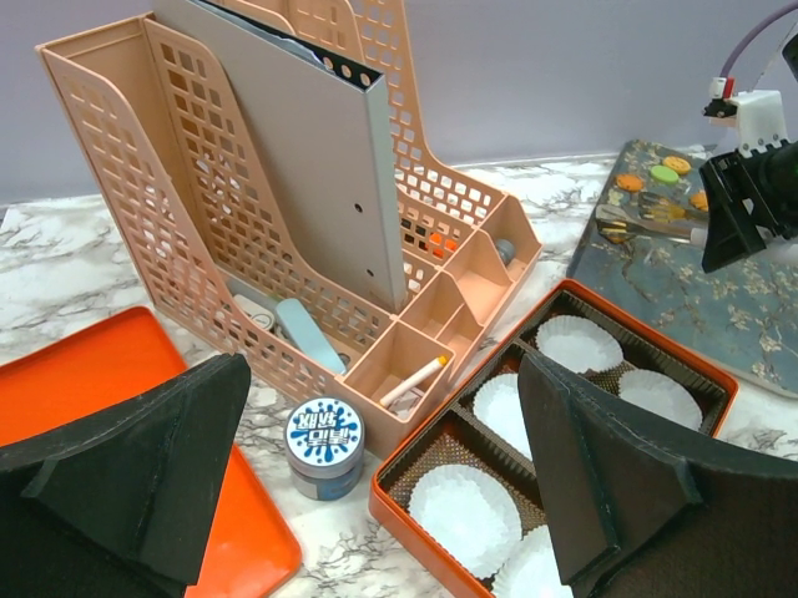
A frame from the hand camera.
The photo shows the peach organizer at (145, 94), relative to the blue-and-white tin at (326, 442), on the left.
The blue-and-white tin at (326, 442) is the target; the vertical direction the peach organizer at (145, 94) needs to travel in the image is down.
